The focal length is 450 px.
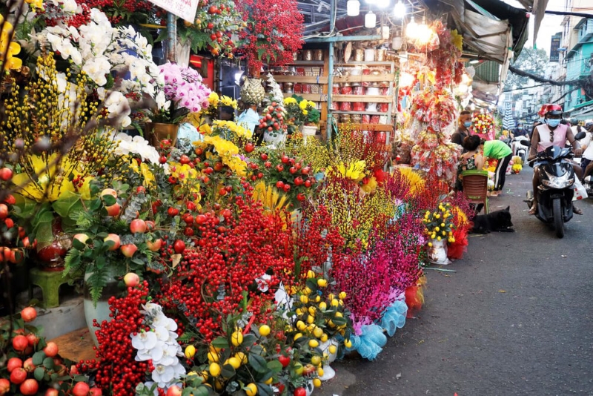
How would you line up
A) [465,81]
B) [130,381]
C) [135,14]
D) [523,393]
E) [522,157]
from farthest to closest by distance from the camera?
[522,157] → [465,81] → [135,14] → [523,393] → [130,381]

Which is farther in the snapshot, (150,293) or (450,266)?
(450,266)

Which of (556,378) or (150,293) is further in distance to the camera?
(556,378)

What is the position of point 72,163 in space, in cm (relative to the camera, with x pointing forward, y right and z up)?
(239, -118, 18)

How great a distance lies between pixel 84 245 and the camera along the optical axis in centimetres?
212

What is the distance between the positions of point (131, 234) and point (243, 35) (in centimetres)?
590

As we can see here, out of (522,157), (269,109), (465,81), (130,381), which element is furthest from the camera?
(522,157)

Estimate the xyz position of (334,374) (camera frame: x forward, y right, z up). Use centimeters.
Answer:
(309, 26, -120)

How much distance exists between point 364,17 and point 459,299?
8.24m

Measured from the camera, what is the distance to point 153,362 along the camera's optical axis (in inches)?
80.7

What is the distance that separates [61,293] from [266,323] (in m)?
1.19

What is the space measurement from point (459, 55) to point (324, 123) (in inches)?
137

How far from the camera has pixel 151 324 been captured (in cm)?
210

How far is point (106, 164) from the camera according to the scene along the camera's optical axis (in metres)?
2.74

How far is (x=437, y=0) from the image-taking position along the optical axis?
279 inches

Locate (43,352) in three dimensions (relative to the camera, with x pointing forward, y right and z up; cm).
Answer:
(195, -109, -67)

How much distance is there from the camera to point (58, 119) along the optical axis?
7.80 feet

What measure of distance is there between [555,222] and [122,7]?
22.2 ft

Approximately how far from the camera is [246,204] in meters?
3.07

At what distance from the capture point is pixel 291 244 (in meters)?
3.22

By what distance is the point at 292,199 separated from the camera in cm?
417

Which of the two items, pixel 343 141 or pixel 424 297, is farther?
pixel 343 141

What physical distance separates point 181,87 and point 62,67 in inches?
33.6
